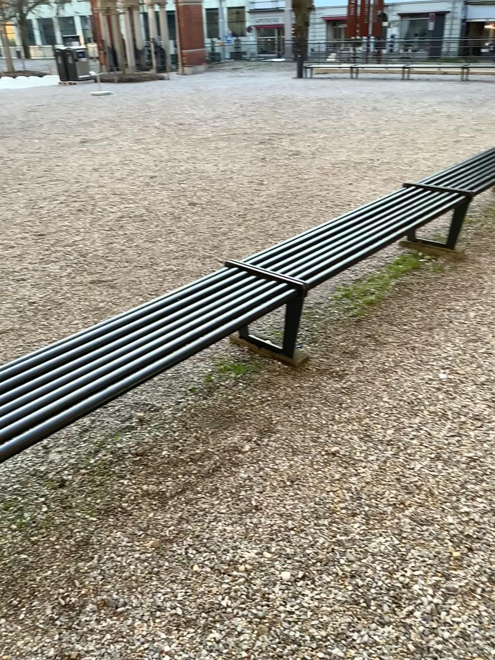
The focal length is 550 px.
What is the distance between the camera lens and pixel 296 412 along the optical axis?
101 inches

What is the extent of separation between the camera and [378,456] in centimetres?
226

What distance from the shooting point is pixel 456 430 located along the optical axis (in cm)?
237

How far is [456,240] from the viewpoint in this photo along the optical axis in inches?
172

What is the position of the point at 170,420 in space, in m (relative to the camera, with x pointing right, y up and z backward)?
(-0.35, -0.45, -2.53)

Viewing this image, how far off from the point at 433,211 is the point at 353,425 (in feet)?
7.39

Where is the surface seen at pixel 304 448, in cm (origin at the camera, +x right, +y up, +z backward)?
(25, -54, -233)

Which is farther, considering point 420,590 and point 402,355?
point 402,355

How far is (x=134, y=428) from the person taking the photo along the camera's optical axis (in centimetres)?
249

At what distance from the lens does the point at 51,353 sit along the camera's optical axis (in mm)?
2180

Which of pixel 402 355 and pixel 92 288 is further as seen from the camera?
pixel 92 288

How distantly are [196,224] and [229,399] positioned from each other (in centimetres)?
263

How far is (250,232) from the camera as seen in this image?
4770 mm

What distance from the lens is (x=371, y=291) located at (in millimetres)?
3688

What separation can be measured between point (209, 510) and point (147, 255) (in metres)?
2.80

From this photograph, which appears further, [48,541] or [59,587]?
[48,541]

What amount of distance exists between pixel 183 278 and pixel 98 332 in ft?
5.83

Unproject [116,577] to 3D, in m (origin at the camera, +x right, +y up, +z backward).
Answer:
(-0.43, -0.84, -1.80)

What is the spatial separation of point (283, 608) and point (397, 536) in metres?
0.48

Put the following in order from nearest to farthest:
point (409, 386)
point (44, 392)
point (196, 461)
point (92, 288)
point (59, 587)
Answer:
point (59, 587) < point (44, 392) < point (196, 461) < point (409, 386) < point (92, 288)

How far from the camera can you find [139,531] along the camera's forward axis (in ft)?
6.43

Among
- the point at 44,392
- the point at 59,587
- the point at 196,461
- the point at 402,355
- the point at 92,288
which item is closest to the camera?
the point at 59,587

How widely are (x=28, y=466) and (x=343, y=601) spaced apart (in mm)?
1383
